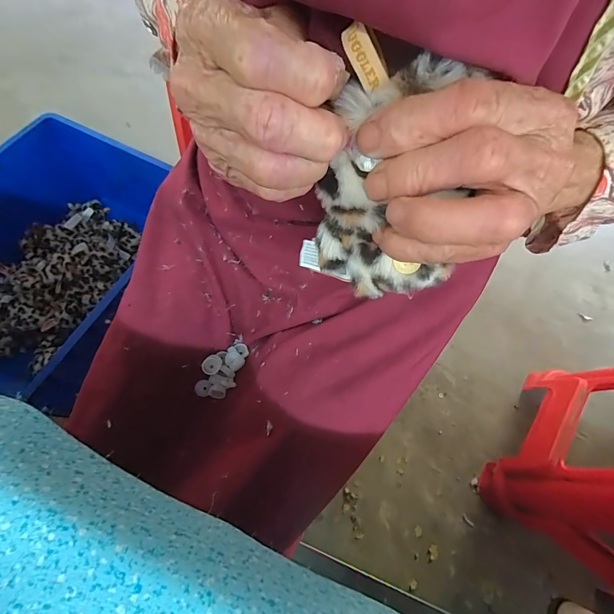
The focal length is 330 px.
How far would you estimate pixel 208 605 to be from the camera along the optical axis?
0.363 feet

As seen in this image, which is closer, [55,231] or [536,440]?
[536,440]

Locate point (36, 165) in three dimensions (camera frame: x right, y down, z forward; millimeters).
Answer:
(-691, -362, 853)

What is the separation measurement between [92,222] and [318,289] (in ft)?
3.14

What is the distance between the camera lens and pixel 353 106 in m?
0.14

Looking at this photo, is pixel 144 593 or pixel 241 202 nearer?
pixel 144 593

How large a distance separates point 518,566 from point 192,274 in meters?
0.96

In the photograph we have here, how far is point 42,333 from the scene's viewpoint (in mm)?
831

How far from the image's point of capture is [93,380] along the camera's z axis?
30.4 centimetres

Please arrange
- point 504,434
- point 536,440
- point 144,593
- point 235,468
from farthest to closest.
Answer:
point 504,434 → point 536,440 → point 235,468 → point 144,593

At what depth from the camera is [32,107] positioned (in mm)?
1287

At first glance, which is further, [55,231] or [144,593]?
[55,231]

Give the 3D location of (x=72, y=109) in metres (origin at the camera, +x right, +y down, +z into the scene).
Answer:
(-0.951, -0.799, 1.354)

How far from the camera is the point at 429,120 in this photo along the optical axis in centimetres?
12.1

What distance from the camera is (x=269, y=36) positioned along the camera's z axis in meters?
0.11

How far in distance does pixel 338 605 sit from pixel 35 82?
1891mm

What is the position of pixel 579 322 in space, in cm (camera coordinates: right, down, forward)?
(83.6, 4.6, 102.6)

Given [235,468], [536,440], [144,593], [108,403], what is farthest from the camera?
[536,440]

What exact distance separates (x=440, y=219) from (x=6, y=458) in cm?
18.9

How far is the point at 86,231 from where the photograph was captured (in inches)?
37.39

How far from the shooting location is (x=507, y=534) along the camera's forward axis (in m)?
0.78

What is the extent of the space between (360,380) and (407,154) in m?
0.18

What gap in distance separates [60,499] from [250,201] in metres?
0.23
